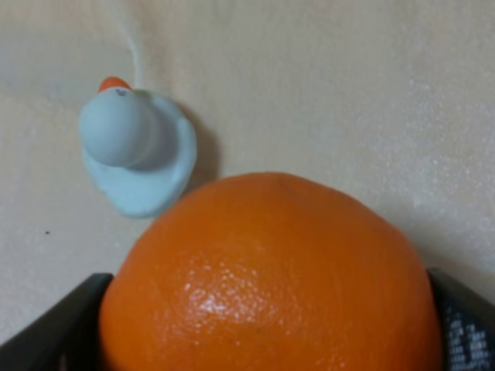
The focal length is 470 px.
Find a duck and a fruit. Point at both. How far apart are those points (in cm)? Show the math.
Duck: pixel (138, 138), depth ~ 16.8 cm
Fruit: pixel (268, 272), depth ~ 7.9 cm
Difference in the image plane ~ 5.3 cm
Depth difference = 16.8 - 7.9 = 8.9 cm
Total distance = sqrt(difference in the image plane**2 + depth difference**2) = sqrt(5.3**2 + 8.9**2) = 10.4 cm
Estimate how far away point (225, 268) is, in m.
0.080
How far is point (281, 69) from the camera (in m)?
0.194
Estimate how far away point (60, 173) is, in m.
0.213
